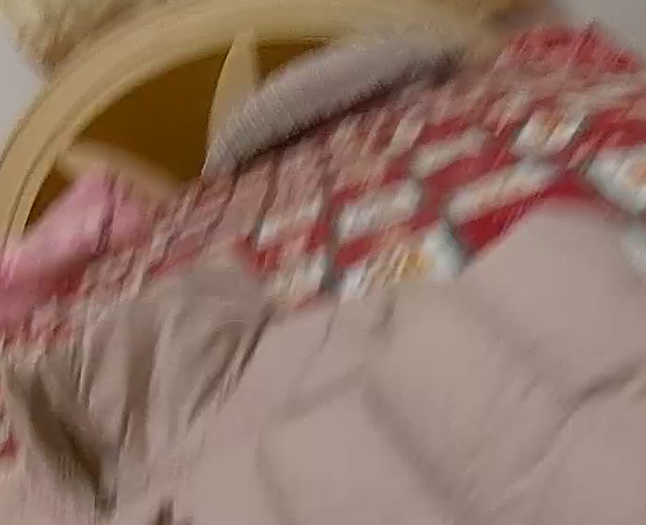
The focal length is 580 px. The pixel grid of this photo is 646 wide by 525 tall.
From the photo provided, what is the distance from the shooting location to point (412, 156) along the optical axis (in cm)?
66.0

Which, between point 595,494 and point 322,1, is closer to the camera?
point 595,494

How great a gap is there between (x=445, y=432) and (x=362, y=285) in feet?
0.704

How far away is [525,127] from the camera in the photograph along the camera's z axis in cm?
56.5

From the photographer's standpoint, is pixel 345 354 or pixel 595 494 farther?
pixel 345 354

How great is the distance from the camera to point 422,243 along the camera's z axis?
0.397m

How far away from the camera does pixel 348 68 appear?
122.6 centimetres

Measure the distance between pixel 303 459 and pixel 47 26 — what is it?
179.8 cm

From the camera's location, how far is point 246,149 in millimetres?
1269

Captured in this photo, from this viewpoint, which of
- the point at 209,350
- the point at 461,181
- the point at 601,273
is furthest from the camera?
the point at 461,181

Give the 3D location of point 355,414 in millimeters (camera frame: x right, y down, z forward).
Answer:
(11, 54, 203)

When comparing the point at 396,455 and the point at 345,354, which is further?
the point at 345,354

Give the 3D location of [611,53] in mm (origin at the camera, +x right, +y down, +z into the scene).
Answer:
(662, -545, 1227)

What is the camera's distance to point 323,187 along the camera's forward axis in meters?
0.713

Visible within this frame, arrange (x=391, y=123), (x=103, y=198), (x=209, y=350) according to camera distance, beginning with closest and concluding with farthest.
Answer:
(x=209, y=350), (x=391, y=123), (x=103, y=198)

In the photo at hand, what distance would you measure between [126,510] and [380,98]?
3.675ft

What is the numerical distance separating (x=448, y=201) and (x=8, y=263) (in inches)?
46.46

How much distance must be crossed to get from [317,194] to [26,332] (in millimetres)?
655

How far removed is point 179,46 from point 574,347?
5.220 ft

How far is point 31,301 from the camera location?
48.90 inches

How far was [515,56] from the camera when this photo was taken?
137.2cm

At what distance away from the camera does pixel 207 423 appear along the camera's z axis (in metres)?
0.269

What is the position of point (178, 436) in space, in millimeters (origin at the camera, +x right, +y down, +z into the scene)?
(-73, 83, 272)
